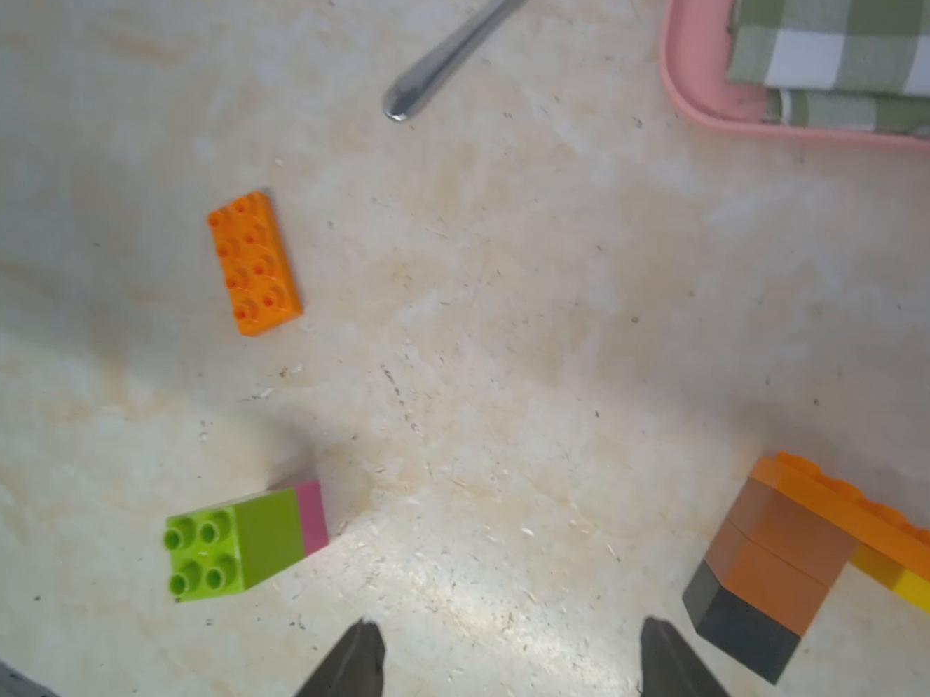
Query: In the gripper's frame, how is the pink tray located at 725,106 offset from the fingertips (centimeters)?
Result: The hand-frame displacement from the fingertips to the pink tray located at 725,106 is 9.1 centimeters right, 8.9 centimeters up and 16.7 centimeters forward.
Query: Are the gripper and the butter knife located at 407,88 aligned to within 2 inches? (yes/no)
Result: No.
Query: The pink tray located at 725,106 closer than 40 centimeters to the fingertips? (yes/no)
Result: Yes.
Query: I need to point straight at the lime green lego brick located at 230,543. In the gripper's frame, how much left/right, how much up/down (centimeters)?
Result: Move the gripper 11.1 centimeters left and 5.2 centimeters down.
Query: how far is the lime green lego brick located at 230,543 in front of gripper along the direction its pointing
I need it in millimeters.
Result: Something like 71 millimeters.
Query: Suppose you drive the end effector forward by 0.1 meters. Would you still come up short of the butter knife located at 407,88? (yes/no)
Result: Yes.
